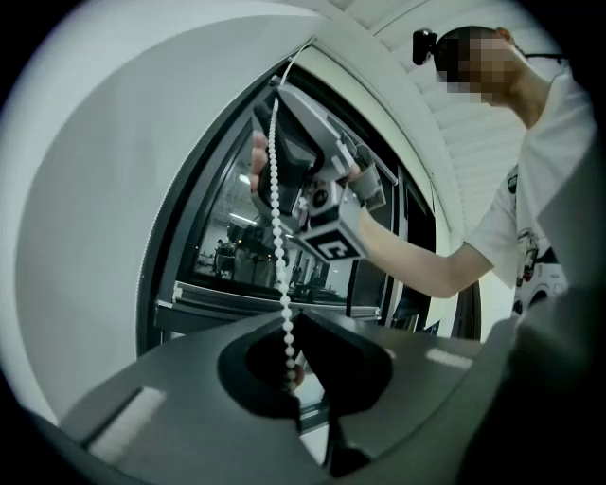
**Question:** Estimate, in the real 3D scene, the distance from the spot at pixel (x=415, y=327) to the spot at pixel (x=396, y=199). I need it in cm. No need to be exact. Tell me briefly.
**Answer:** The distance is about 175 centimetres.

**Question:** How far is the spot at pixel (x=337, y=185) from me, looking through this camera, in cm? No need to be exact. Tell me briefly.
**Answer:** Estimated at 12 centimetres.

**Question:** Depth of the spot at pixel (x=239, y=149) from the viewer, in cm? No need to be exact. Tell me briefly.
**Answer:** It's about 32 centimetres away.

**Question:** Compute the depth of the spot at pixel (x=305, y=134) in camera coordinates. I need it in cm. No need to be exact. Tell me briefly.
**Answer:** I'd estimate 11 centimetres.

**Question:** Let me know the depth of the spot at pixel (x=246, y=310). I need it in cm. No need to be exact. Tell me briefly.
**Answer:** It's 29 centimetres away.

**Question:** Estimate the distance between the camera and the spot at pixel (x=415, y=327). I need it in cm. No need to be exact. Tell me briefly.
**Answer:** Around 136 centimetres.

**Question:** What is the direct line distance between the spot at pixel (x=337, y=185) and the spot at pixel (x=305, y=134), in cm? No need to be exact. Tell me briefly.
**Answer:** It's about 6 centimetres.

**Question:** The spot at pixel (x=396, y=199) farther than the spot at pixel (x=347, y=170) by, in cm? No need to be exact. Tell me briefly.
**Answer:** About 54 centimetres.

